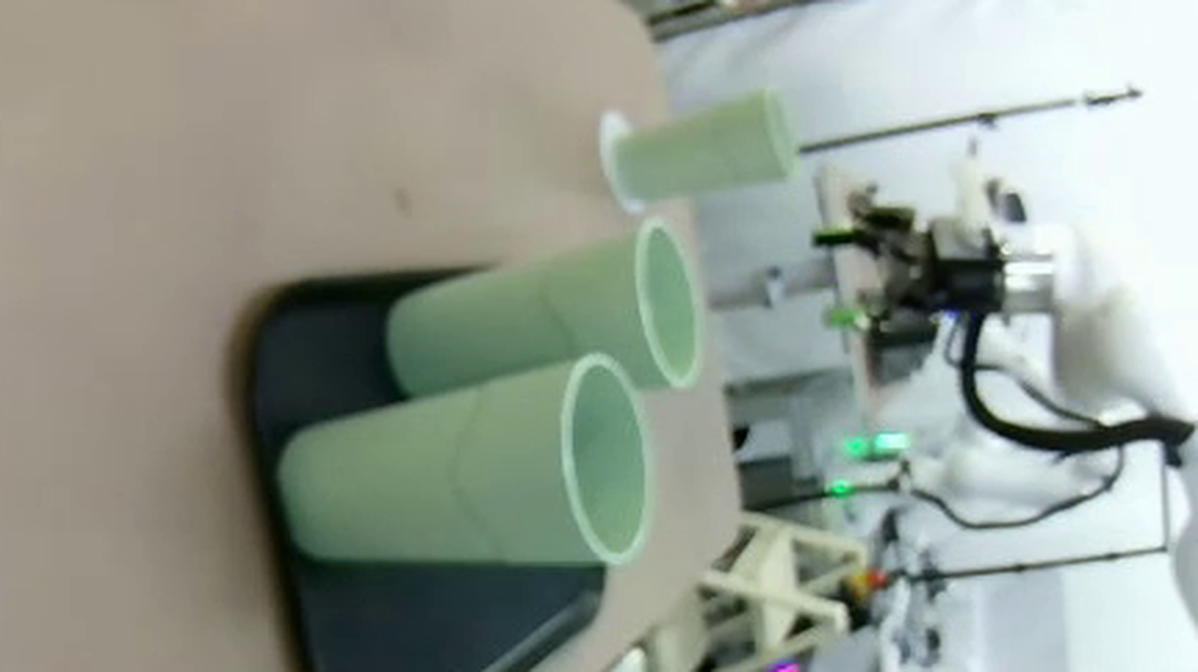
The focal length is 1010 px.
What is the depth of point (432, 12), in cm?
65.1
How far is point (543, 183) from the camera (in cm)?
76.5
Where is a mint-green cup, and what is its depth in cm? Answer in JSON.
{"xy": [529, 468], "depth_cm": 38.8}
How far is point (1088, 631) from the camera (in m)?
2.695
